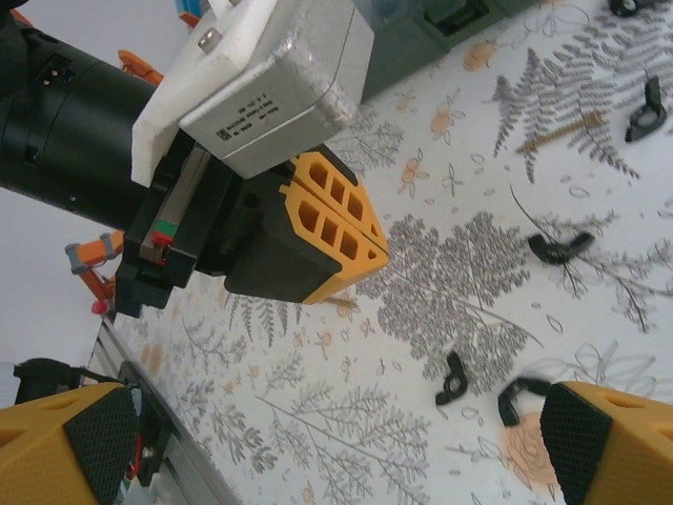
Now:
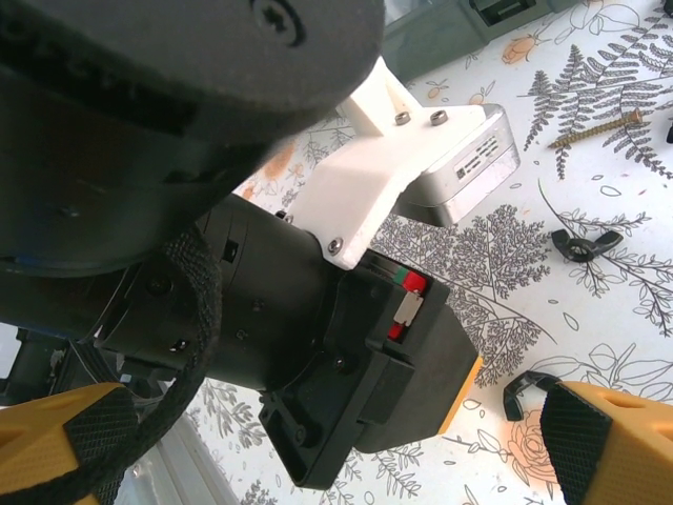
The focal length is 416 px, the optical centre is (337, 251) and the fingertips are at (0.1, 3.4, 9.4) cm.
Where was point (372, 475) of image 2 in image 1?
[383, 490]
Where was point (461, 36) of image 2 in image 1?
[421, 46]
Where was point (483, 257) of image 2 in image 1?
[465, 266]
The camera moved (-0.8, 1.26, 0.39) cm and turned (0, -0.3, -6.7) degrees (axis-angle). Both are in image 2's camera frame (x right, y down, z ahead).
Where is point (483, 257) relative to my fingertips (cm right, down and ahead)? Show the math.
Same point in image 1: (465, 266)
Lens distortion: small
Corrected for the turn = (465, 266) rotated by (0, 0.3, 6.7) degrees = (465, 281)
Disparity in y = 281 - 257 = 24 px
Pixels from centre = 281 - 251 = 30 px
Depth = (focal length · move down - pixels from centre · move ahead) / disparity = (416 · 1.26 - 30 · 0.39) / 24 = (524.16 - 11.7) / 24 = 512.46 / 24 = 21.4 cm
Right of the camera = (x - centre x) · depth / focal length = (483 - 337) · 21.4 / 416 = 7.5 cm
Down from the camera = (y - centre y) · depth / focal length = (257 - 251) · 21.4 / 416 = 0.3 cm
From the fingertips = (right, down, depth) - fingertips = (7.5, 0.3, 21.4) - (0.1, 3.4, 9.4) = (7.4, -3.1, 12.0) cm
Is that point where the fingertips would close? no
